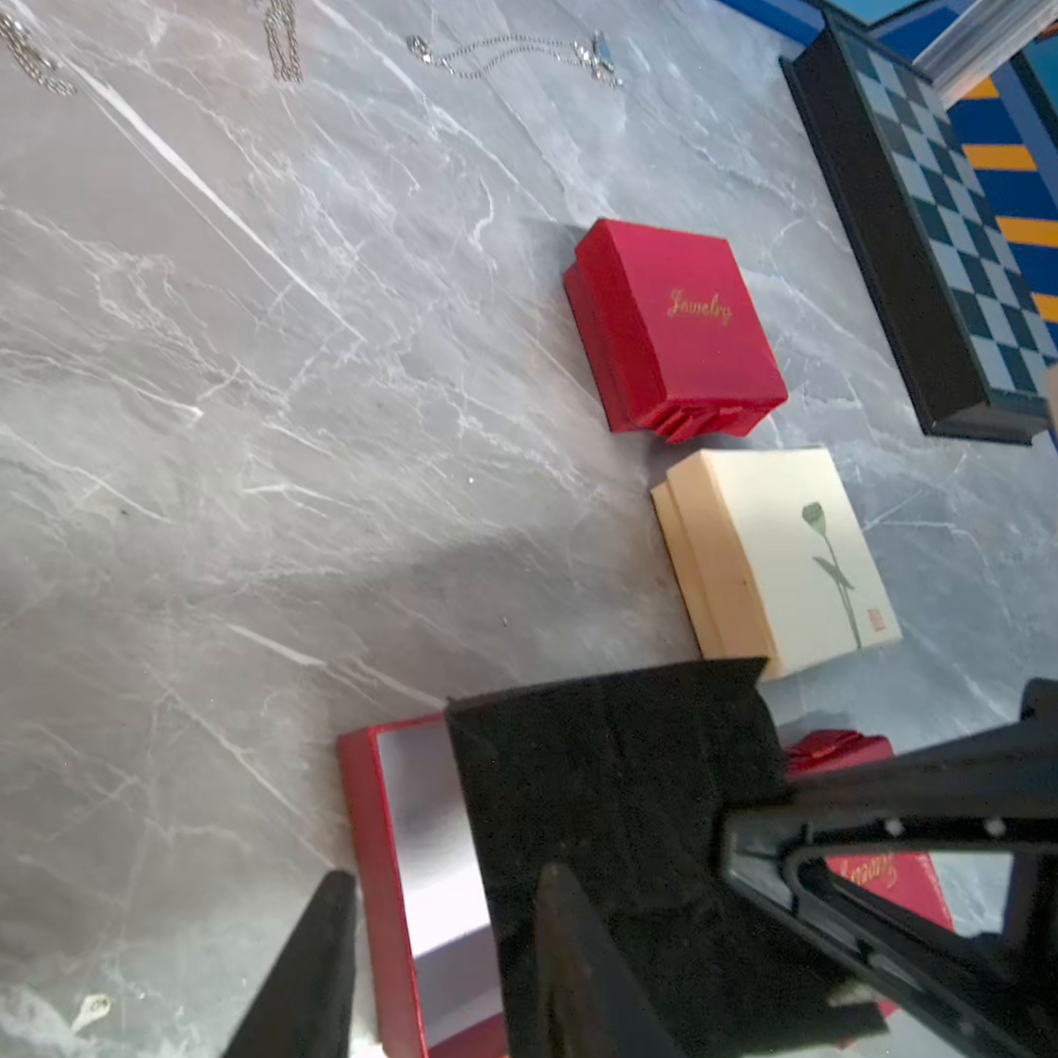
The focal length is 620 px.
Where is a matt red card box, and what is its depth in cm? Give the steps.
Position in the image: (684, 361)
Endpoints: (638, 225), (706, 433)
Size in the image = sqrt((706 - 638)^2 + (433 - 225)^2) = 219 px
Real size ≈ 9.3 cm
Depth = focal length * real size / size in the image = 620 * 9.3 / 219 = 26.3 cm
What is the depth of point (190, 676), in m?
0.179
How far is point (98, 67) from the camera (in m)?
0.224
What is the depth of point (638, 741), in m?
0.137
